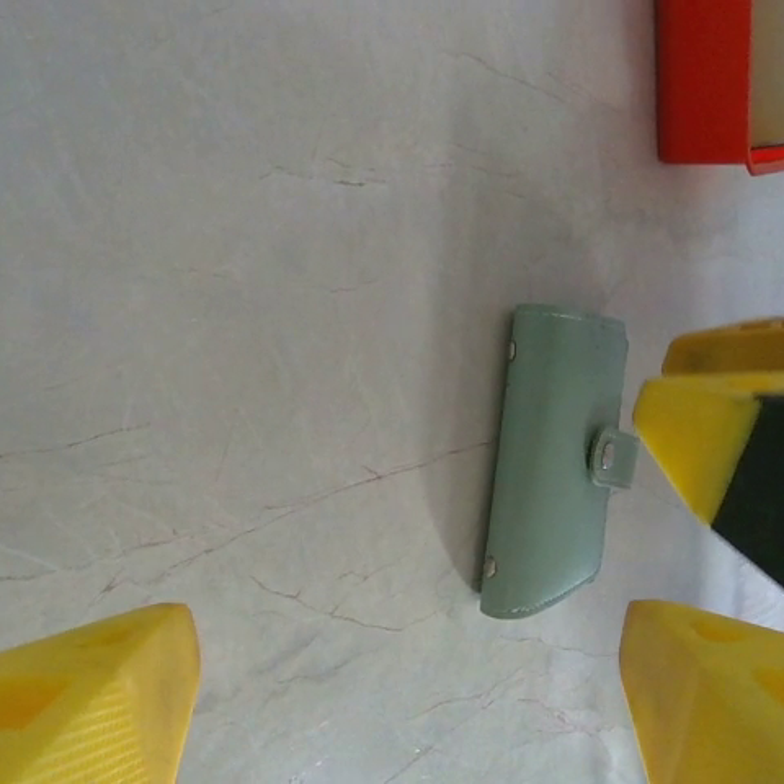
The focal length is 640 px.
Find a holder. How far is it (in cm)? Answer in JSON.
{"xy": [551, 466], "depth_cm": 21.5}
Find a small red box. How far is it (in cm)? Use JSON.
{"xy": [706, 84], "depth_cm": 25.8}
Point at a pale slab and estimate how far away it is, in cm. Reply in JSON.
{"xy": [783, 67], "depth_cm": 26.8}
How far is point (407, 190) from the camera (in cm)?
17.9
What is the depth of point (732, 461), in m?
0.153
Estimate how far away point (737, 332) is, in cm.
21.7
